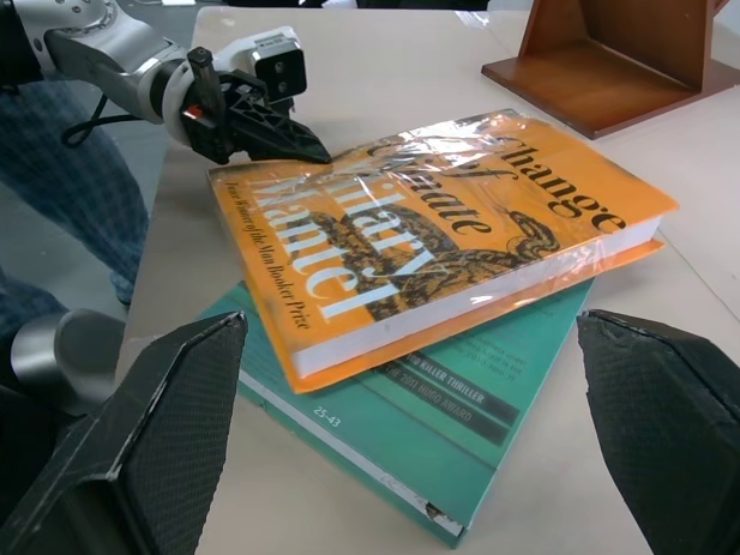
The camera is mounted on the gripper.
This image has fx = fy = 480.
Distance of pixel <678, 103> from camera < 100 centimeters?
yes

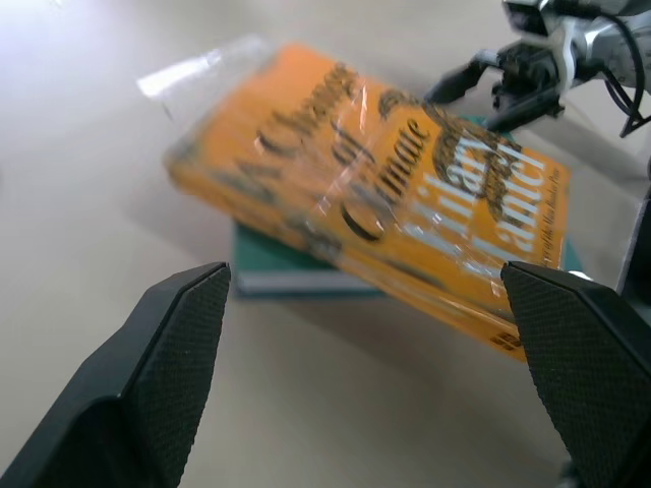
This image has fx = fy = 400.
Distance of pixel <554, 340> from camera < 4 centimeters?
no

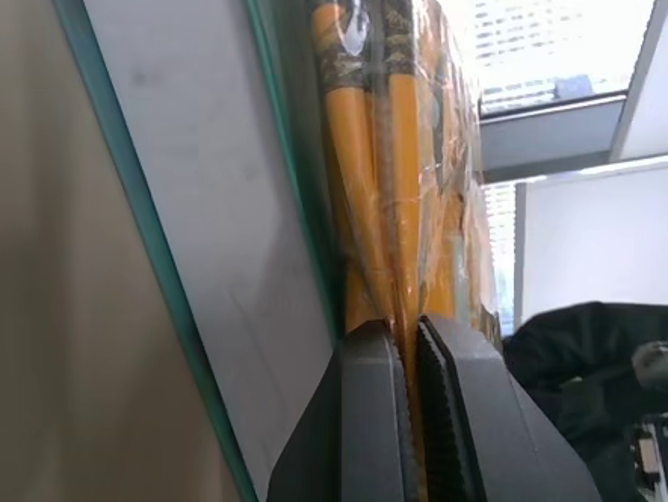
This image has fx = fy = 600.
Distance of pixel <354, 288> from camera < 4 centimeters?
no

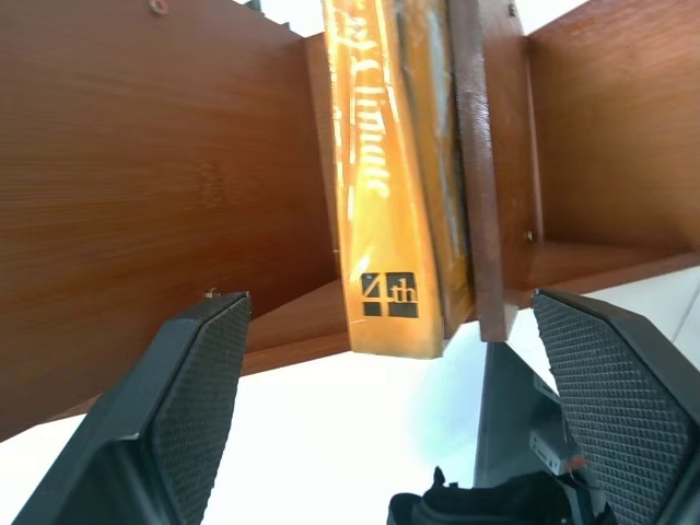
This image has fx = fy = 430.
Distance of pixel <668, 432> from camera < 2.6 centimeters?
no

